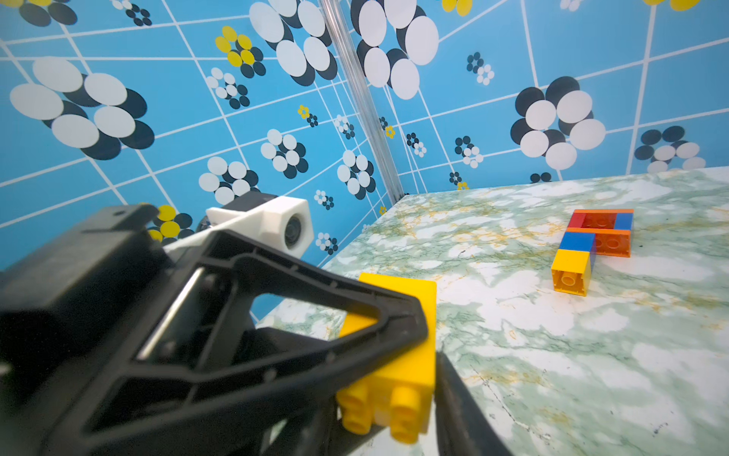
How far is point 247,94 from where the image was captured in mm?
551

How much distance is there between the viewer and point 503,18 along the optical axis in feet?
1.63

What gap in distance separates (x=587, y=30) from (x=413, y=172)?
1.556 feet

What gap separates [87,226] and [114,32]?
0.56 m

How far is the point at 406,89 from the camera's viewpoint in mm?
692

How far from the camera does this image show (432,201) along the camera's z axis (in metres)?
0.71

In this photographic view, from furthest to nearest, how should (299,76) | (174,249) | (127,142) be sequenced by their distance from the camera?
(299,76) > (127,142) > (174,249)

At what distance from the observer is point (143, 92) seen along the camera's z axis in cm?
43.2

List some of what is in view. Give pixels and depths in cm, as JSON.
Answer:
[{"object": "brick", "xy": [414, 368], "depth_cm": 7.6}, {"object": "partly built letter", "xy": [591, 245], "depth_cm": 30.8}]

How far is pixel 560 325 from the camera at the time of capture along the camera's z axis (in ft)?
0.90

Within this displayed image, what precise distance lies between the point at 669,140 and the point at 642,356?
0.42 metres

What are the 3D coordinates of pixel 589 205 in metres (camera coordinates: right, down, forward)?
(0.354, -0.027, 0.429)

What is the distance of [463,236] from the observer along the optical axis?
0.49 metres

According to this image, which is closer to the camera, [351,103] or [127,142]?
[127,142]

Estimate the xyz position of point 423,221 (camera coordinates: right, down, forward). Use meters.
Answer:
(0.111, -0.004, 0.622)

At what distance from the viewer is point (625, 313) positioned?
25.8 centimetres

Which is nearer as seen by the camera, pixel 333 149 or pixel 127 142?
pixel 127 142

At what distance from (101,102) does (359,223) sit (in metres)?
0.56
